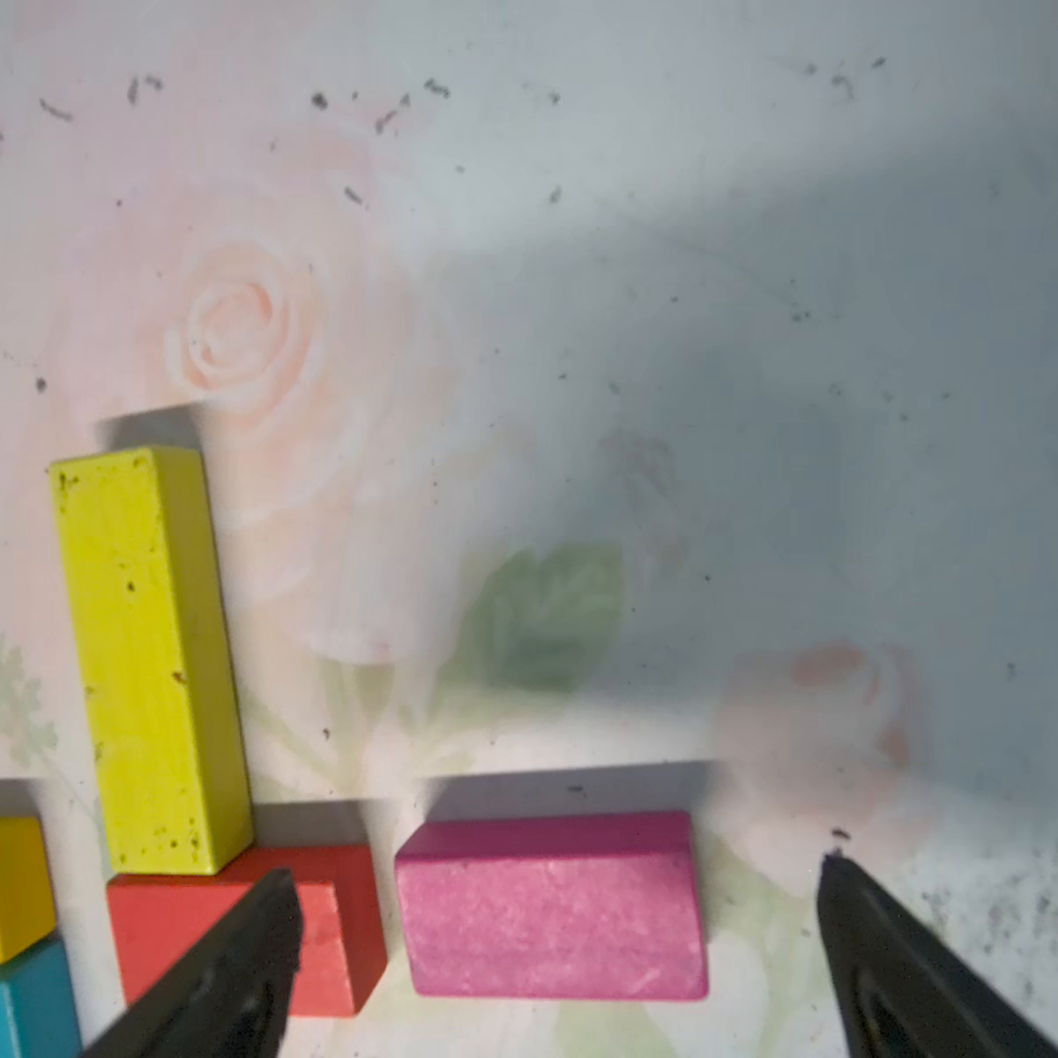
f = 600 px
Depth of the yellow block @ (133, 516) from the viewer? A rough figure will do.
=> 13 centimeters
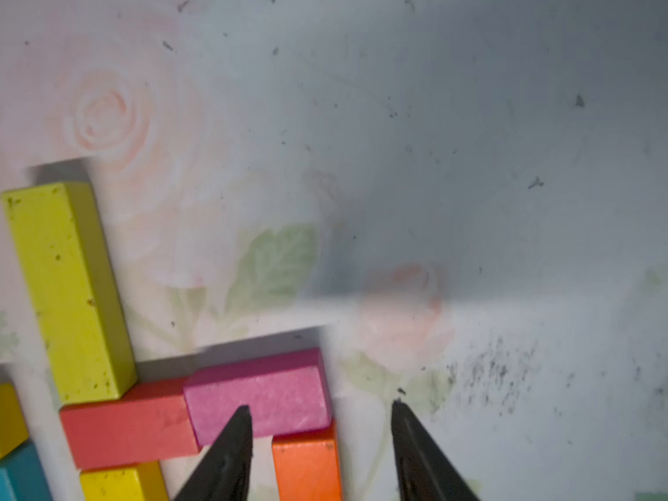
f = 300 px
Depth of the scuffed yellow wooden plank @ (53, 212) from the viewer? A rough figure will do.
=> 12 centimeters
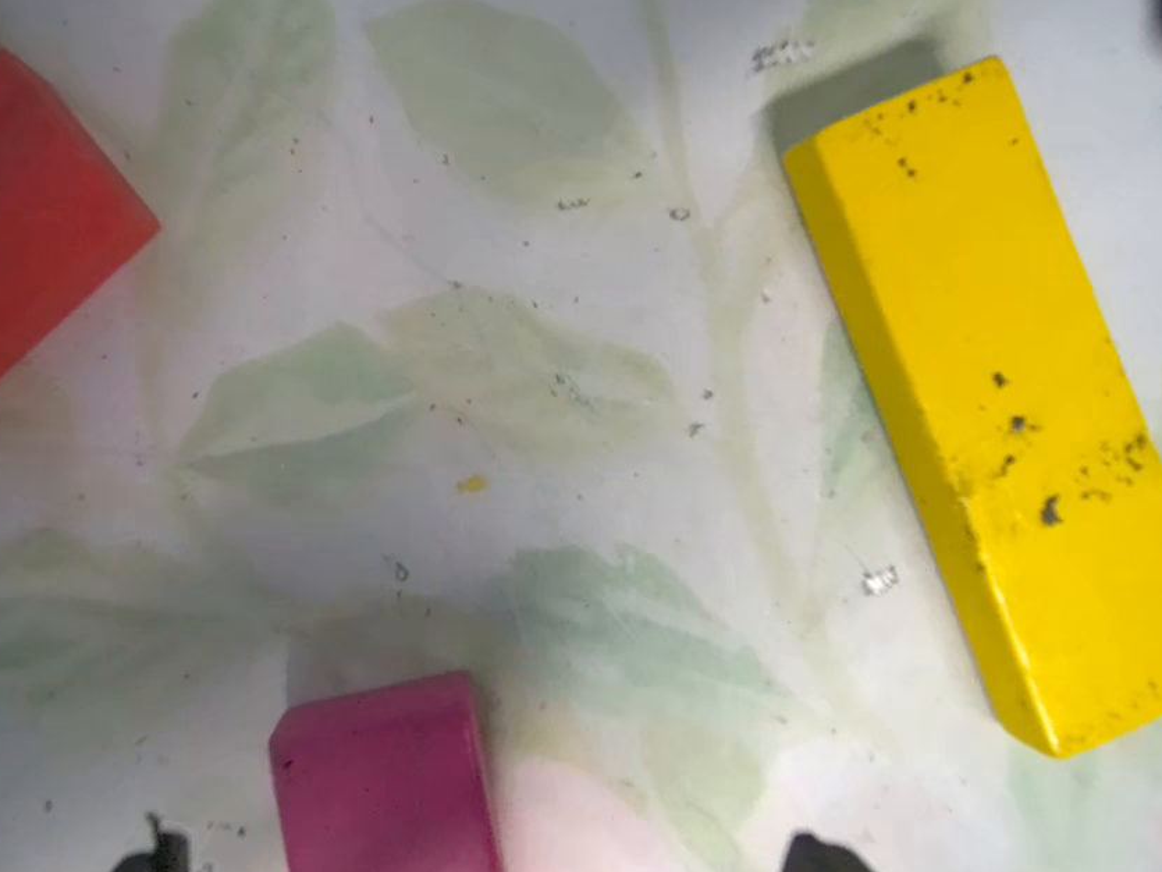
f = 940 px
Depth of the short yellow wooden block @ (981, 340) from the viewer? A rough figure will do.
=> 13 centimeters
